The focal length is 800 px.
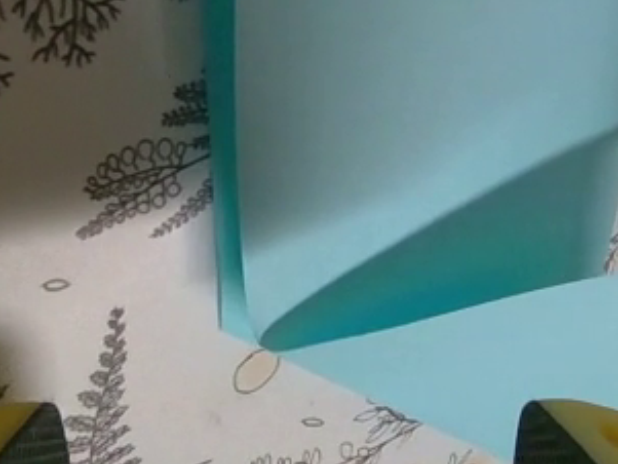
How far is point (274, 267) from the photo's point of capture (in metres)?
0.12

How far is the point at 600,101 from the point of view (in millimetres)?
151

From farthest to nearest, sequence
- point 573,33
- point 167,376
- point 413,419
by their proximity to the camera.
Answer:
point 413,419, point 573,33, point 167,376

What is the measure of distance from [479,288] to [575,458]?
0.237 ft

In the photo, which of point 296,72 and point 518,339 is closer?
point 296,72

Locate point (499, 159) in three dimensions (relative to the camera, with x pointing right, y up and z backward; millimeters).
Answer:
(32, 13, -137)

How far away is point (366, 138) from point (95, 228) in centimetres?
4.1

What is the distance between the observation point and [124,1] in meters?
0.08

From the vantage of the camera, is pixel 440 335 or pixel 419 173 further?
pixel 440 335

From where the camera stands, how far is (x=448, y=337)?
153mm

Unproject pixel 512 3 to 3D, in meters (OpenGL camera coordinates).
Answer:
(0.031, 0.035, -0.122)

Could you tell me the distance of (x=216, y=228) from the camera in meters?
0.11

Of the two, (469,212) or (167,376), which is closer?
(167,376)

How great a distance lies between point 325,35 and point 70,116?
35 millimetres

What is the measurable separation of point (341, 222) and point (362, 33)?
0.03 m

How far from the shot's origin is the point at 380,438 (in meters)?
0.16

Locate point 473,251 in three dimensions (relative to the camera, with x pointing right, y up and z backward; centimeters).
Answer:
(2.9, -0.3, -14.4)

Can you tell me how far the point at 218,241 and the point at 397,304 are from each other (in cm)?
4.1

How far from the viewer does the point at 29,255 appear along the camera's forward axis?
0.295ft

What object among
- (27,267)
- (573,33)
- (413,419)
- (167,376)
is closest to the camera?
(27,267)

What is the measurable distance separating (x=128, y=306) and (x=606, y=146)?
105mm

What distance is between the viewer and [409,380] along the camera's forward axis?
0.15 m

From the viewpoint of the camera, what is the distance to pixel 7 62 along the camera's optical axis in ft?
0.26
